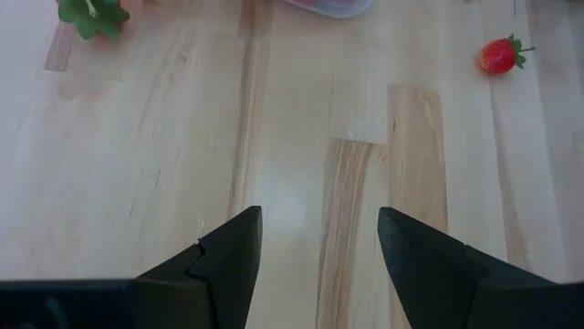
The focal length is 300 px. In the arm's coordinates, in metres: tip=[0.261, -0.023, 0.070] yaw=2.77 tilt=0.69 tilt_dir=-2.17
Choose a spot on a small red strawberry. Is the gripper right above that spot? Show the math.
Small red strawberry: pixel (499, 58)
Where the gripper would land: (290, 237)
Error right in the picture: about 0.159 m
Error up in the picture: about 0.134 m
Picture right, in the arm's axes = (cos(yaw), sin(yaw)) = (cos(2.77), sin(2.77)) = (-0.932, 0.363)
Picture up, in the arm's axes = (-sin(yaw), cos(yaw)) = (-0.363, -0.932)
Move = error right * picture right + error up * picture up = 0.159 * (-0.932, 0.363) + 0.134 * (-0.363, -0.932) = (-0.197, -0.067) m
Goal = tip + move = (0.261, -0.023) + (-0.197, -0.067) = (0.064, -0.090) m
Distance to move = sqrt((-0.197)^2 + (-0.067)^2) = 0.208 m
Lined up (within 0.02 m)? 0.208 >= 0.02, so no
